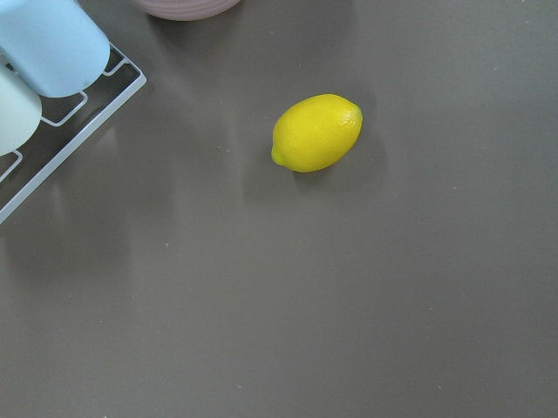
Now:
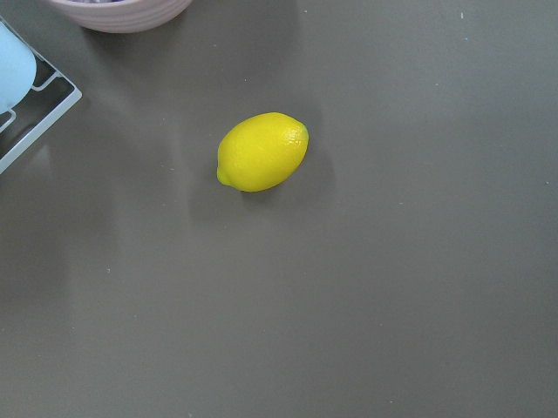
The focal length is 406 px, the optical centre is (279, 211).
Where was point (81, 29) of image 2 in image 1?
[147, 17]
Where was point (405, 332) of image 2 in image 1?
[458, 317]
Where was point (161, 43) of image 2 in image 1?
[221, 30]
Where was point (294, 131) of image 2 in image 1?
[348, 112]
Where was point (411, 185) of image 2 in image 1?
[466, 170]
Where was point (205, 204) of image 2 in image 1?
[259, 184]
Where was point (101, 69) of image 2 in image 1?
[164, 56]
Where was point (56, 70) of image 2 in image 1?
[124, 57]
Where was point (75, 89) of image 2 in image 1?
[141, 74]
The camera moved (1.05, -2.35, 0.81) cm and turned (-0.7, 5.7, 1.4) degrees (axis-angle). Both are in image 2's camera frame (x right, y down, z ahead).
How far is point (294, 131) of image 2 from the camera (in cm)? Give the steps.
Same point in image 1: (348, 112)
Lens distortion: small
Without the rotation = (348, 112) rotated by (0.7, -5.7, -1.4) degrees = (305, 107)
Disparity in y = 107 − 131 = -24 px
Pixels from centre = 107 − 211 = -104 px
Depth = (focal length × move down − pixels from centre × move ahead) / disparity = (406 × (-2.35) − (-104) × 0.81) / (-24) = (-954.1 − (-84.24)) / (-24) = -869.86 / (-24) = 36.2 cm
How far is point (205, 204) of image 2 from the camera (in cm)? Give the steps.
Same point in image 1: (259, 184)
Lens distortion: small
Without the rotation = (259, 184) rotated by (0.7, -5.7, -1.4) degrees = (217, 180)
Disparity in y = 180 − 204 = -24 px
Pixels from centre = 180 − 211 = -31 px
Depth = (focal length × move down − pixels from centre × move ahead) / disparity = (406 × (-2.35) − (-31) × 0.81) / (-24) = (-954.1 − (-25.11)) / (-24) = -928.99 / (-24) = 38.7 cm
